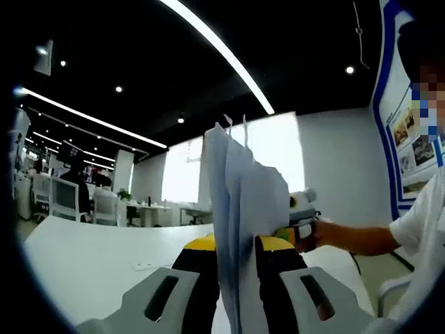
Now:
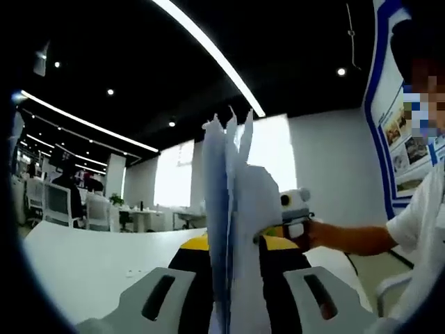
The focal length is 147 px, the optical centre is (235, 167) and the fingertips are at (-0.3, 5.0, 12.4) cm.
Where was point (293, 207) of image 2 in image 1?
[299, 209]
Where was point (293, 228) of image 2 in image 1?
[302, 229]
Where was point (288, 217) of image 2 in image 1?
[296, 218]
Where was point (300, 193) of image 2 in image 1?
[305, 195]
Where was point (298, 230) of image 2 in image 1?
[306, 231]
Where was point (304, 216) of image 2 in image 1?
[311, 217]
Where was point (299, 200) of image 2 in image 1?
[304, 202]
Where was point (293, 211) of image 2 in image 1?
[299, 212]
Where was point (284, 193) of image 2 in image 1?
[291, 195]
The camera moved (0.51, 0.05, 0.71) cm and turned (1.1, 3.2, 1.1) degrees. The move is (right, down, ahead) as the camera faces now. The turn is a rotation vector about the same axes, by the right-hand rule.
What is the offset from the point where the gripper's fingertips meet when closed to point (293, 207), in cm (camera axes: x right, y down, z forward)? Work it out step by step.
Match in image 1: (299, 209)
Lens distortion: small
With the camera's turn undone = (299, 209) rotated by (-1.1, -3.2, -1.1) degrees = (291, 210)
Shift in y = 210 - 207 = 3 px, too small to triangulate
Depth ≈ 28.3 cm
Right of the camera ≈ 12.1 cm
Down from the camera ≈ 8.4 cm
Offset = (right, down, depth) - fingertips = (12.1, 8.4, 28.3) - (-0.3, 5.0, 12.4) = (12.4, 3.4, 15.9) cm
Between the fingers? no
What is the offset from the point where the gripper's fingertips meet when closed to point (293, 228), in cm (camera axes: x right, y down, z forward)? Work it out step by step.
Match in image 1: (302, 229)
Lens distortion: too large to triangulate
Depth ≈ 21.5 cm
Right of the camera ≈ 9.6 cm
Down from the camera ≈ 10.1 cm
Offset = (right, down, depth) - fingertips = (9.6, 10.1, 21.5) - (-0.3, 5.0, 12.4) = (9.9, 5.1, 9.1) cm
Between the fingers? no
